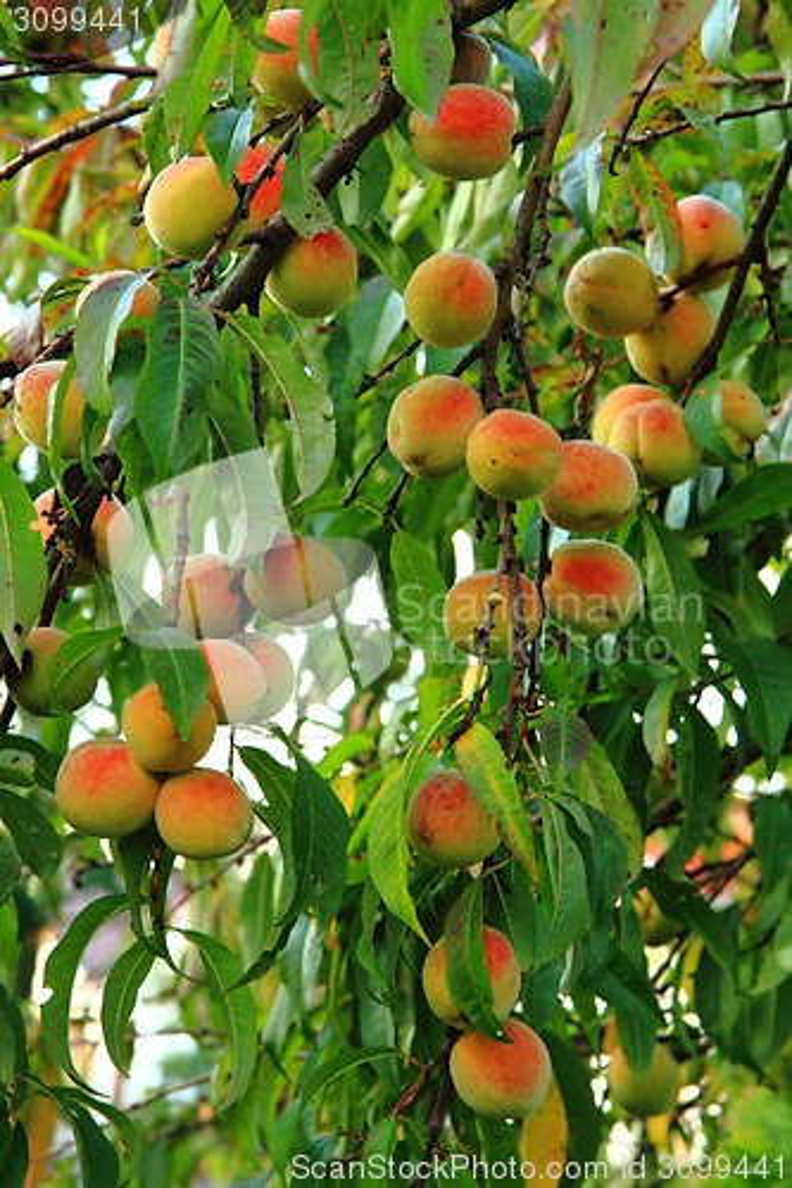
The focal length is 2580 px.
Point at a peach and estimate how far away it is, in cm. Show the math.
Location: (464, 134)
Edge pixels: (417, 158), (512, 110)
Apparent size = √((512 - 417)² + (158 - 110)²) = 106 px
True size ≈ 6.3 cm
Depth = focal length × true size / apparent size = 2580 × 6.3 / 106 = 153.3 cm
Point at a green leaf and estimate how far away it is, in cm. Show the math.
Location: (67, 975)
Edge pixels: (55, 1063), (93, 901)
Apparent size = √((93 - 55)² + (1063 - 901)²) = 166 px
True size ≈ 9.4 cm
Depth = focal length × true size / apparent size = 2580 × 9.4 / 166 = 146.1 cm
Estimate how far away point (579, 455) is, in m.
1.55
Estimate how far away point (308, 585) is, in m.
1.52
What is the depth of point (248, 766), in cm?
149.6
